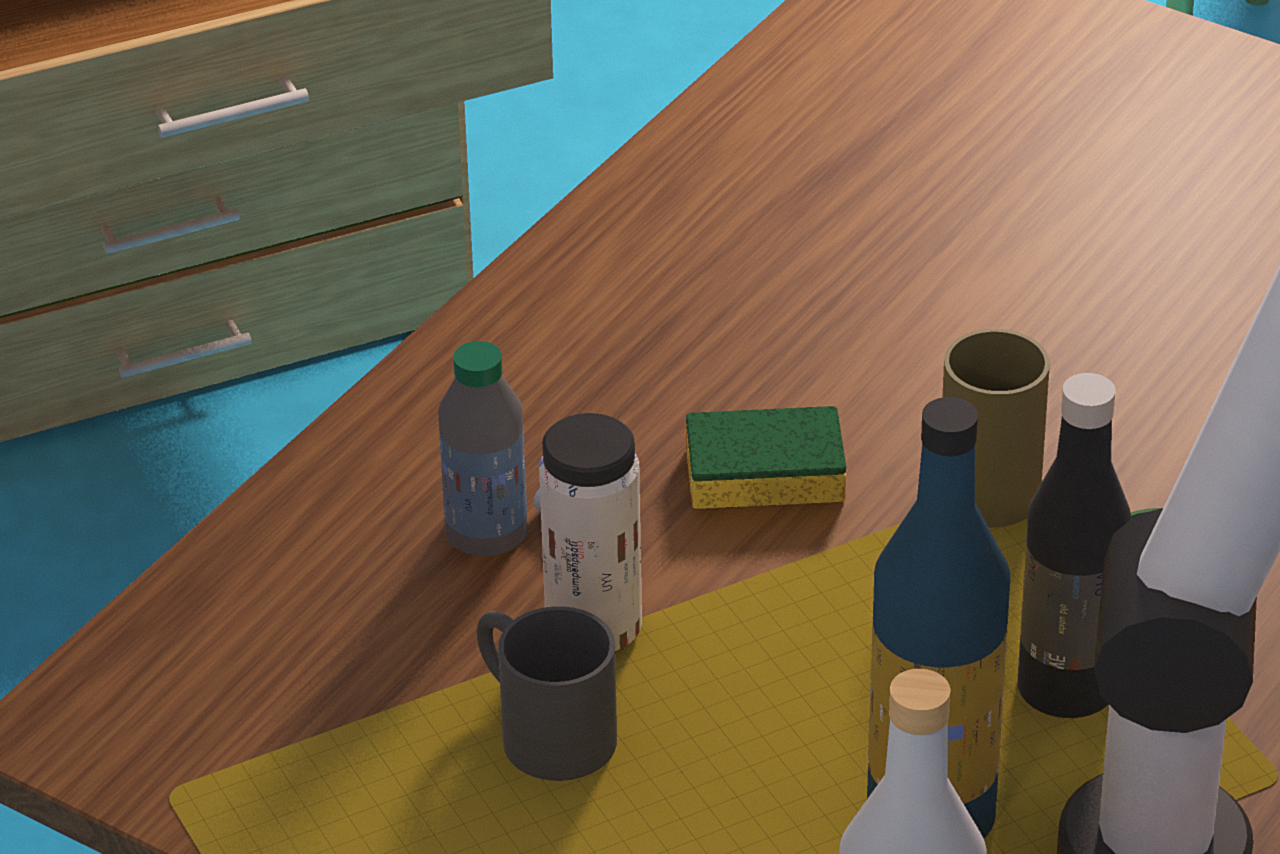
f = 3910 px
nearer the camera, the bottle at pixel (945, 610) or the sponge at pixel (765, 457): the bottle
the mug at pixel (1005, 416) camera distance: 2.44m
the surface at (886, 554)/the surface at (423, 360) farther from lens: the surface at (423, 360)
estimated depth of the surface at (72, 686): 2.39m
